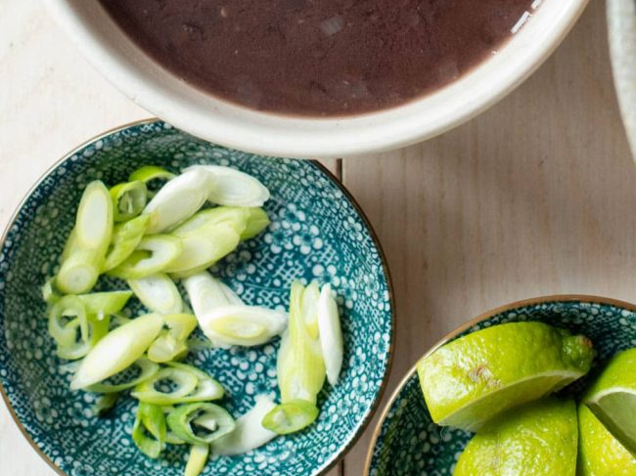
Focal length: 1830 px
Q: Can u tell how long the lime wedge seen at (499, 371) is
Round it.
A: 5 cm.
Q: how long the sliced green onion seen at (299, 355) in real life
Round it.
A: 3 cm.
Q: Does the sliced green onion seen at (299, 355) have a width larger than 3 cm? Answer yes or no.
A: No.
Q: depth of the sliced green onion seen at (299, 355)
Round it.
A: 51 cm.
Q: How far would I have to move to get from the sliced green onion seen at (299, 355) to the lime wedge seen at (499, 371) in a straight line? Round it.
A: 6 cm.
